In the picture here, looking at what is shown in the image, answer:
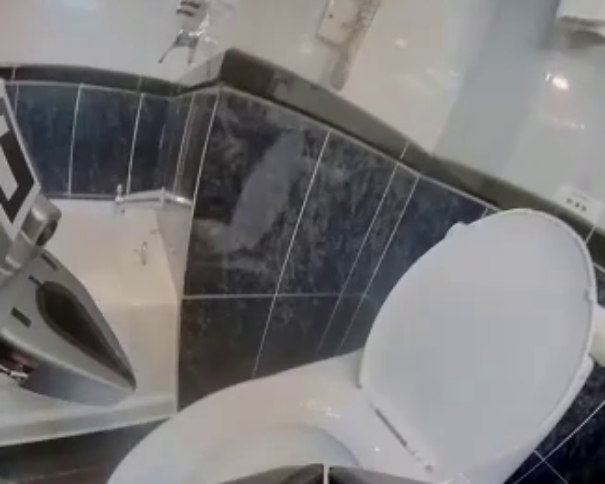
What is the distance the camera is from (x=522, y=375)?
12.33 inches

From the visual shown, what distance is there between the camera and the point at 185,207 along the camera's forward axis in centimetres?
58.5

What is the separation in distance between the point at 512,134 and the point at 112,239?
1.142 metres

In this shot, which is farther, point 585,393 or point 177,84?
point 177,84

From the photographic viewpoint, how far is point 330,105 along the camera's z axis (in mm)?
572

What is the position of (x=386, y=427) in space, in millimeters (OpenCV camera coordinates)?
(143, 311, 396)

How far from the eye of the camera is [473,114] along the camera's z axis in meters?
0.673

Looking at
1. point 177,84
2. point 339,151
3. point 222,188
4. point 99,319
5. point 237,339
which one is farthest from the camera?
point 177,84

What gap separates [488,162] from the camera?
0.627 metres

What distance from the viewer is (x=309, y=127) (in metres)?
0.575

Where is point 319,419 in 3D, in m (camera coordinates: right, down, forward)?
(0.025, 0.304, 0.419)

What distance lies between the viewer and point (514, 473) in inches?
15.78

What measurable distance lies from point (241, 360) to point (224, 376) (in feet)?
0.244

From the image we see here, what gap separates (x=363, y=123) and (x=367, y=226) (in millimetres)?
267

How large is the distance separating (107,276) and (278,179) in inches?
19.05

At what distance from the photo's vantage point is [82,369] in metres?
0.133

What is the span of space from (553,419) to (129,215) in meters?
1.180

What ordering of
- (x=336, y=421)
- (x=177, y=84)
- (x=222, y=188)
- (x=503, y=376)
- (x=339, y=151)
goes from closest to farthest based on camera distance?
(x=503, y=376), (x=336, y=421), (x=222, y=188), (x=339, y=151), (x=177, y=84)

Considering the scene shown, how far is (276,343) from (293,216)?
38.4cm

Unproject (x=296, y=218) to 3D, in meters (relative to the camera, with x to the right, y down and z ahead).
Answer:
(-0.013, -0.053, 0.652)

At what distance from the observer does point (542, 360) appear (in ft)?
0.984

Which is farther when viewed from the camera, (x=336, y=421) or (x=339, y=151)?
(x=339, y=151)

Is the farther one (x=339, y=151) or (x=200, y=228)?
(x=339, y=151)
